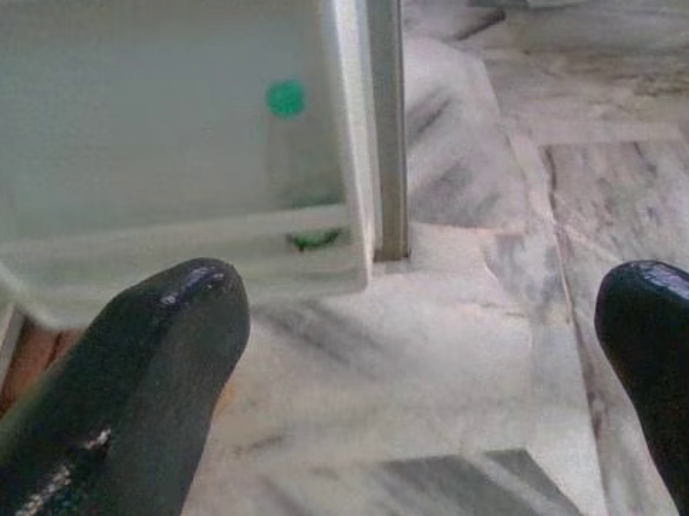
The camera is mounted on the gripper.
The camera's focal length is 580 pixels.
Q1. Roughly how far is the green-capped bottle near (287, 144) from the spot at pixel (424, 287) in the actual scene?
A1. 51 centimeters

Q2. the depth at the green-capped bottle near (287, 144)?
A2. 50 centimeters

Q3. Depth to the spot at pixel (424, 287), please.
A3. 95 centimeters

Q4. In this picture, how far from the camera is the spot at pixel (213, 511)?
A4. 76 centimeters

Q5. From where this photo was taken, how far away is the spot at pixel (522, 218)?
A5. 103 centimeters

